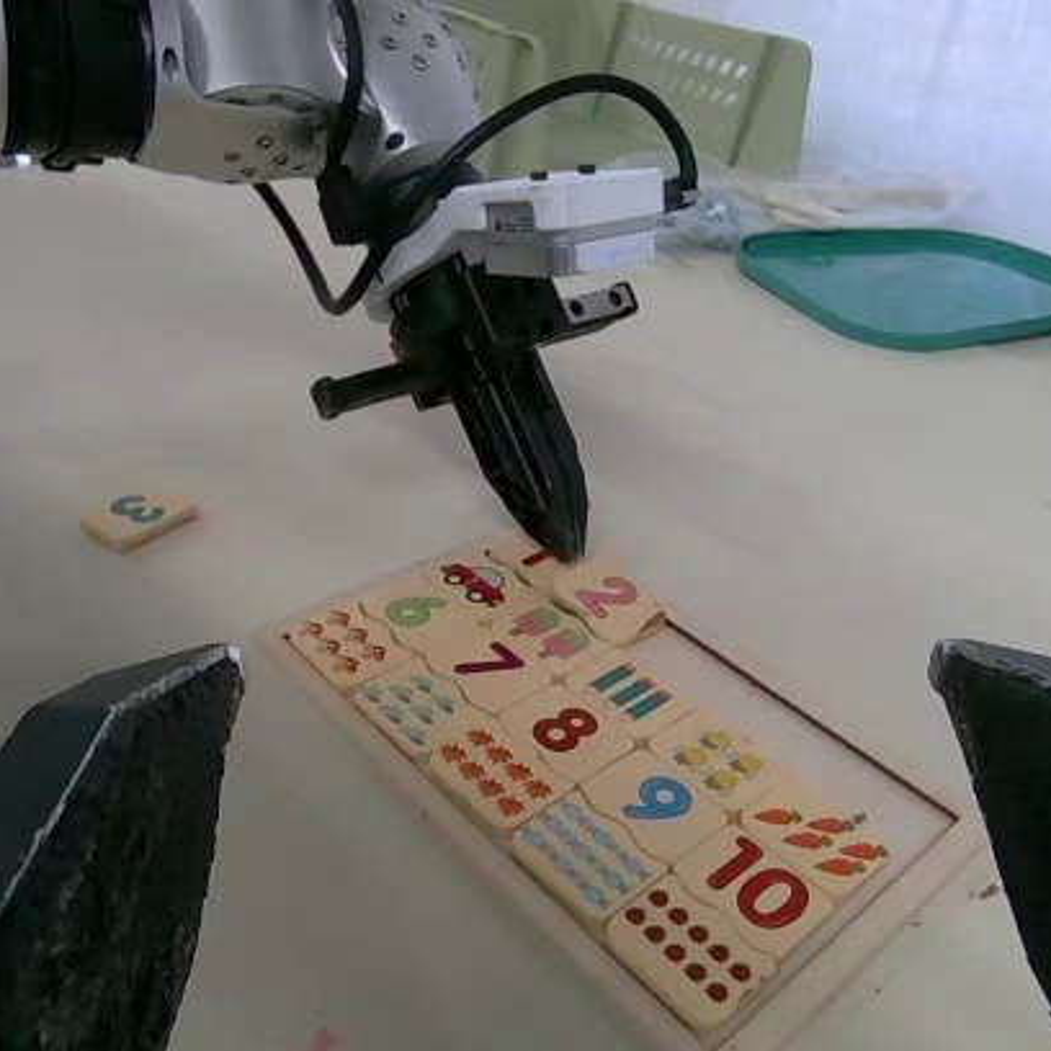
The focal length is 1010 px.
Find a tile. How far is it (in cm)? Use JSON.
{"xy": [683, 951], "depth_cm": 24.8}
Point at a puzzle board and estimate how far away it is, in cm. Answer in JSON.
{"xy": [712, 848], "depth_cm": 27.5}
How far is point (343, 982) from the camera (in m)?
0.239
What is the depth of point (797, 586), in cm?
37.8
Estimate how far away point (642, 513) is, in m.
0.409
